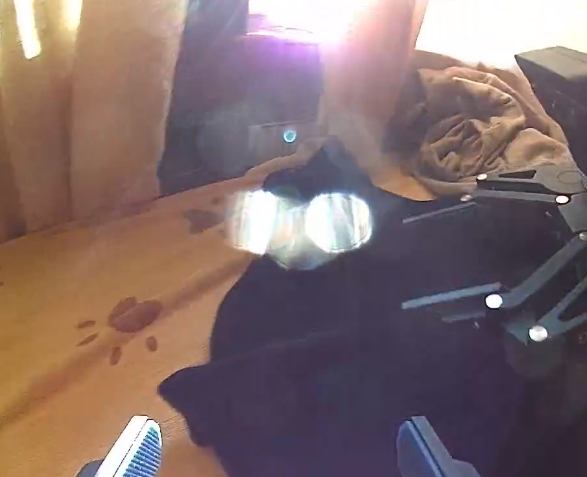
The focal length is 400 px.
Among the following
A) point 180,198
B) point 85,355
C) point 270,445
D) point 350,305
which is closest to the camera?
point 270,445

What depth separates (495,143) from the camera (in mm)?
455

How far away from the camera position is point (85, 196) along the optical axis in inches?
13.18

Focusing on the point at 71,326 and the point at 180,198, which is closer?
the point at 71,326

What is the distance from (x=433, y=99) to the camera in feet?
1.63

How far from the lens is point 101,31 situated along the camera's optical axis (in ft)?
0.79

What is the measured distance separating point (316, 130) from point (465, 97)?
21.9cm

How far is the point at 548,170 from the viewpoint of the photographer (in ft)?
0.67

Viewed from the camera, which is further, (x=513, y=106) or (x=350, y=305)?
(x=513, y=106)

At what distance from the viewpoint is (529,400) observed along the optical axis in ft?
0.73

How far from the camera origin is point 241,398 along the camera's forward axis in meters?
0.20

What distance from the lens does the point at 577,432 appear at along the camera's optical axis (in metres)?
0.20

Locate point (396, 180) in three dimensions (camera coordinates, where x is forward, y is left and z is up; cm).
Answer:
(48.7, -12.8, 7.6)

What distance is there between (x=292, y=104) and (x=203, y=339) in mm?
294

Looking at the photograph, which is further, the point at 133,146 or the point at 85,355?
the point at 133,146

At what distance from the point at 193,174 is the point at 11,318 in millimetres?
226

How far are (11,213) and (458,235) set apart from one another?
36.1 cm

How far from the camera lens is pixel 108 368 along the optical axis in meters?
0.23

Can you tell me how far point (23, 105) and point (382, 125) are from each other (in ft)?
1.28

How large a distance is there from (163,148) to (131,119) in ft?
0.19

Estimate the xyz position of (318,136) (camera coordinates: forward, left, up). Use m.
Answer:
(0.466, -0.029, 0.122)

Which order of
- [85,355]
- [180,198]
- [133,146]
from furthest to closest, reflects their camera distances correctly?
[180,198], [133,146], [85,355]

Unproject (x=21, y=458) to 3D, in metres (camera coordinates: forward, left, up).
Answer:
(0.163, 0.157, -0.117)
